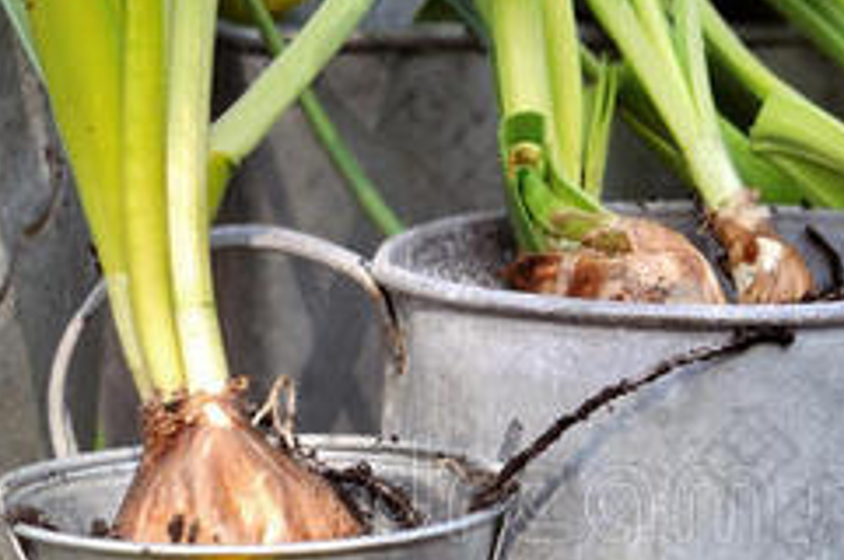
I need to know which is nearer the camera, the watering can handle at pixel <218, 243> or the metal bucket at pixel <457, 166>.
Answer: watering can handle
So how far away from us is the galvanized watering can at pixel <838, 530> in this picture (mm)? Roughly is fine.
Answer: 781
